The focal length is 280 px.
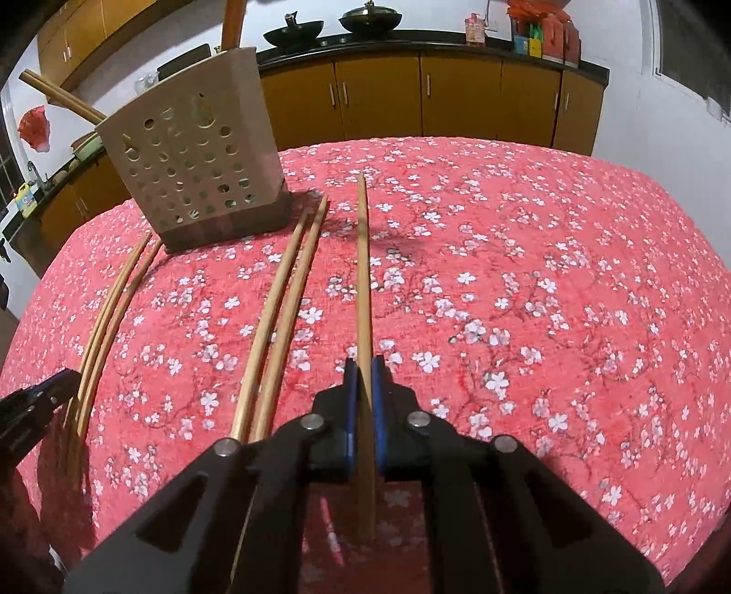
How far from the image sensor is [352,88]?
0.99m

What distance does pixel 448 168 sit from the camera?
9.92 inches

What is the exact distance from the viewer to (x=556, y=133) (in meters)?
1.11

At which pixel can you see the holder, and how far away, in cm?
[196,155], 15.1 cm

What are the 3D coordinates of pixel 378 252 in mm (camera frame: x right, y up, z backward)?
(9, 29, -181)

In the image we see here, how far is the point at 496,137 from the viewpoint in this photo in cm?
118.7

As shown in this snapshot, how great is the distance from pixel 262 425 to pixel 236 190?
160 millimetres

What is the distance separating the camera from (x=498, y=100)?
1.02 m

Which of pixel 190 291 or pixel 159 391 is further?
pixel 190 291

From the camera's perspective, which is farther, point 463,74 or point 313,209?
point 463,74

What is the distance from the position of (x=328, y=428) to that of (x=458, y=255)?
0.449 ft

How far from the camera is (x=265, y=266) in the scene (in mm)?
185

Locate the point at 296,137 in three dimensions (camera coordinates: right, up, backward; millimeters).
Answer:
(-327, 772, -1164)

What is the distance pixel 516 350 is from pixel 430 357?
0.153ft

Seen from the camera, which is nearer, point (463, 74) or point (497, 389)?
point (497, 389)

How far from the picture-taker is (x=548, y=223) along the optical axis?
0.626ft

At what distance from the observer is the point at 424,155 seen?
276 millimetres

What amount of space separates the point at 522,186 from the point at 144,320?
353 millimetres
